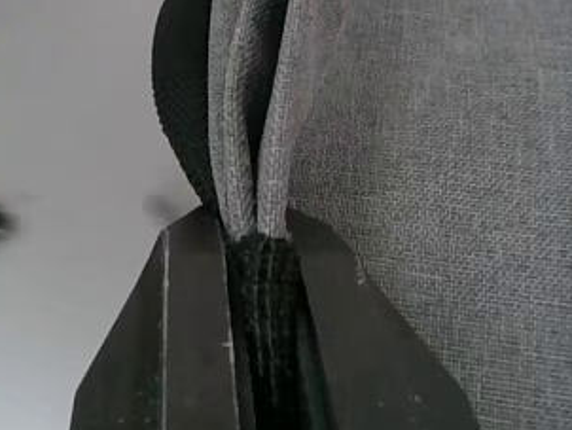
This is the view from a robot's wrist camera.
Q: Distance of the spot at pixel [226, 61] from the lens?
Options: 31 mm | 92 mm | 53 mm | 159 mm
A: 92 mm
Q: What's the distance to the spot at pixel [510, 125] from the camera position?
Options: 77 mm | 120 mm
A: 120 mm
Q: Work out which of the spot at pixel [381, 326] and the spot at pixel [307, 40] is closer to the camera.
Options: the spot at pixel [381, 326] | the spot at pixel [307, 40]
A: the spot at pixel [381, 326]
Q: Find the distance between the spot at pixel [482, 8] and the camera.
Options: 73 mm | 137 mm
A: 137 mm
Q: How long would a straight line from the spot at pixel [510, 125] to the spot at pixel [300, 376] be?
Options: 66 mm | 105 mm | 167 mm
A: 66 mm
